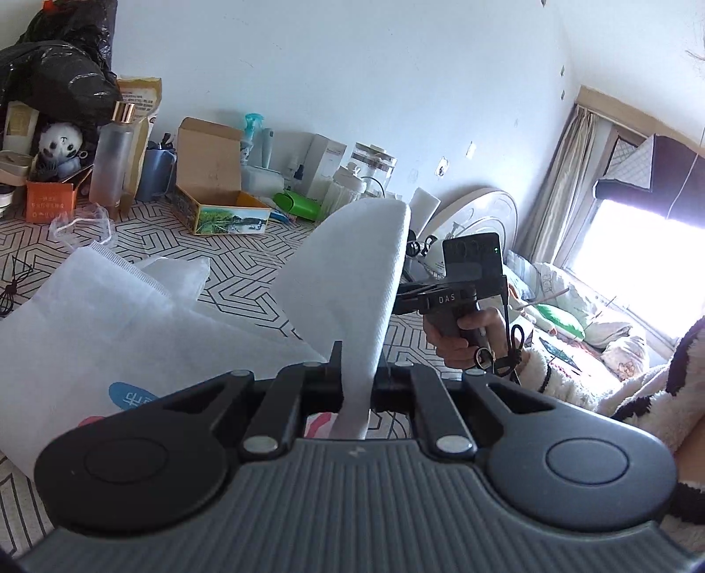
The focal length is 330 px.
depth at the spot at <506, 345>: 36.0 cm.
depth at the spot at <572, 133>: 240.7 cm.
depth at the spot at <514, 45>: 126.3 cm.
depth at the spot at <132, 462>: 4.6 cm.
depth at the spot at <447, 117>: 121.5 cm.
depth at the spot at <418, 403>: 7.6 cm.
